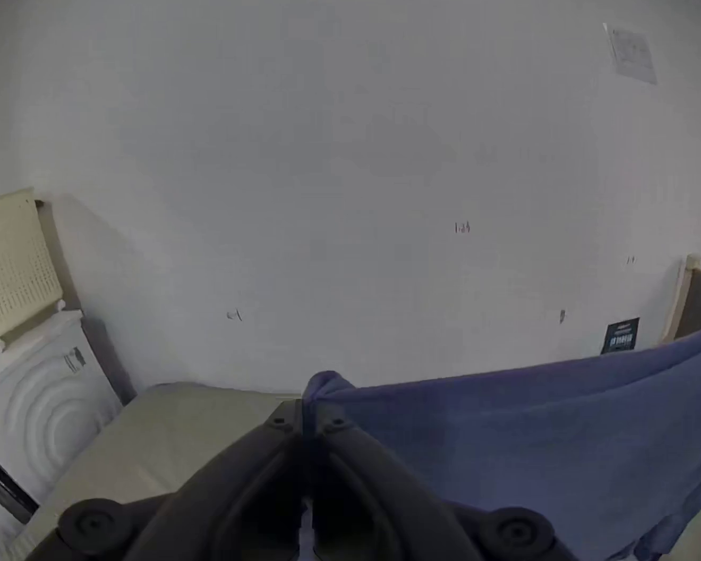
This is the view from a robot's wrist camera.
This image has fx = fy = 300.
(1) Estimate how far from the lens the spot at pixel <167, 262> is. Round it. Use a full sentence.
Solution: The spot at pixel <167, 262> appears at a camera distance of 0.78m.
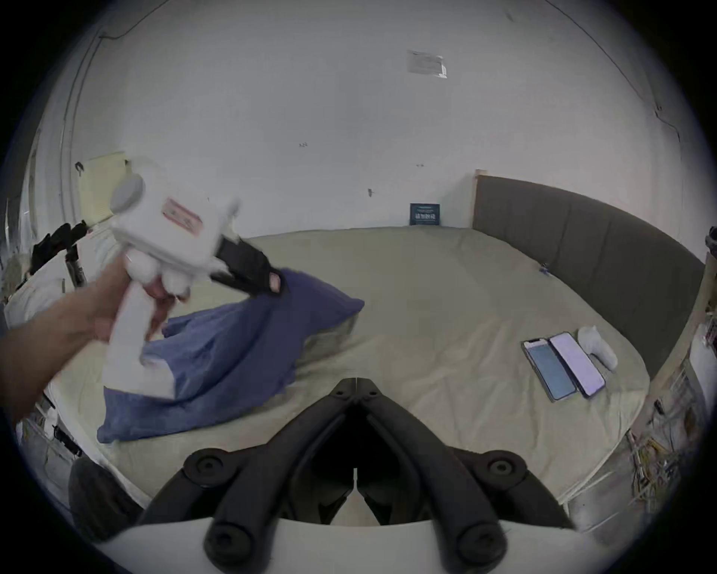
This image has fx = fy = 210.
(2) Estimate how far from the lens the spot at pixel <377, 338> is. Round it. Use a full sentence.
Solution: The spot at pixel <377, 338> appears at a camera distance of 0.38m.
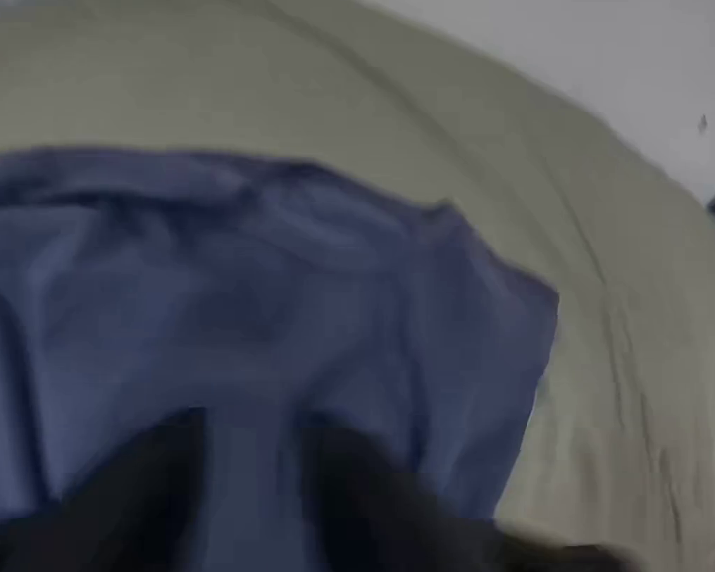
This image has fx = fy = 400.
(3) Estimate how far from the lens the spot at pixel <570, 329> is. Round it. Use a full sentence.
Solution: The spot at pixel <570, 329> appears at a camera distance of 0.28m.
